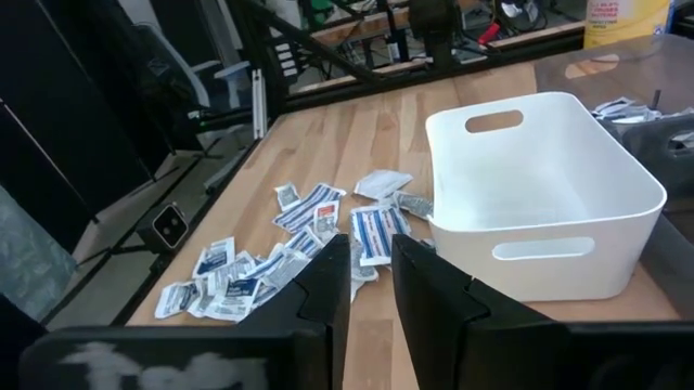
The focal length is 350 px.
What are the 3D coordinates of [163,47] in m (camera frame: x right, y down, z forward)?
(-1.026, -0.827, 1.968)

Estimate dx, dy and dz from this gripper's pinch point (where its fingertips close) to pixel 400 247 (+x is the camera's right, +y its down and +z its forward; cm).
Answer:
(0.5, -0.4, -1.1)

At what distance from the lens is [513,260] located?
0.757ft

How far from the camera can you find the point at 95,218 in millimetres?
2715

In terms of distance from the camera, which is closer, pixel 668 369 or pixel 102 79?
pixel 668 369

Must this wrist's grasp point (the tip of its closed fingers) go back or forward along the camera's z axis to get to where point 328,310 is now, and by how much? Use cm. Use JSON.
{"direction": "back", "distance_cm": 4.6}

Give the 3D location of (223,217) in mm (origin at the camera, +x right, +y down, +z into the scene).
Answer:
(-168, 32, 487)

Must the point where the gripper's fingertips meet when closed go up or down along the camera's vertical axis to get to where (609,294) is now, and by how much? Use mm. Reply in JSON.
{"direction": "down", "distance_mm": 50}

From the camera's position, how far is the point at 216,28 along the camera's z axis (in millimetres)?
3099

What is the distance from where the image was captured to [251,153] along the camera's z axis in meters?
0.658

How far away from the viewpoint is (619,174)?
0.246 m

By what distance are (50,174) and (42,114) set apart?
42.1 cm

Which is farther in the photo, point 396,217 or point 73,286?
point 73,286

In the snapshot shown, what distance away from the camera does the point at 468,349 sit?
0.061m

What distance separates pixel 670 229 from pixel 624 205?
36mm

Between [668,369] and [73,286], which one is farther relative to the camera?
[73,286]

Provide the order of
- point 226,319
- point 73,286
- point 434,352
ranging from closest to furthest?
point 434,352, point 226,319, point 73,286

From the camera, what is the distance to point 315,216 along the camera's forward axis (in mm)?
424

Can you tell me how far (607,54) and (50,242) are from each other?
8.907 ft

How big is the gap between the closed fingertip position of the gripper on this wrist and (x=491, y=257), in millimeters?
151

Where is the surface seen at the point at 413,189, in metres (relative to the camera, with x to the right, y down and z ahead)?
(0.081, -0.006, 0.423)

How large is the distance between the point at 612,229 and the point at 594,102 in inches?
12.51

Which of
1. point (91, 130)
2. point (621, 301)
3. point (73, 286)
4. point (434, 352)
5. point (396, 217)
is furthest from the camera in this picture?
point (91, 130)

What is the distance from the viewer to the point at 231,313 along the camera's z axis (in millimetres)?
316

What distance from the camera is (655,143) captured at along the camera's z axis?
0.872 feet

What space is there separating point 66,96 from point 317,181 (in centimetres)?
296.0

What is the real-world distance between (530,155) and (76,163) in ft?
10.316
